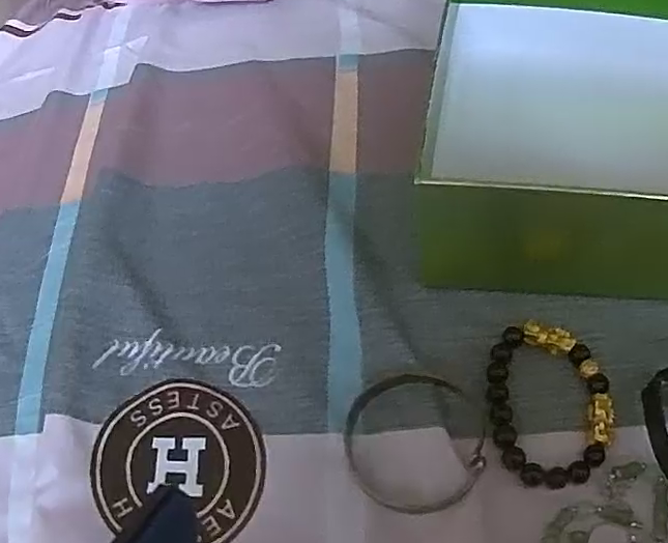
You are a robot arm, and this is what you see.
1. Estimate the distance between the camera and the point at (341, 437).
Around 26.1cm
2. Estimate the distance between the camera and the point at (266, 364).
Around 28.9cm
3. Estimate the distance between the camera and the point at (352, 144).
Around 36.9cm
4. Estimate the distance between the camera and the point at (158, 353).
Around 29.8cm
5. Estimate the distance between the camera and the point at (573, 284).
Around 27.5cm
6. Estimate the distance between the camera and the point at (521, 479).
Around 23.6cm
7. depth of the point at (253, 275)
Around 32.2cm
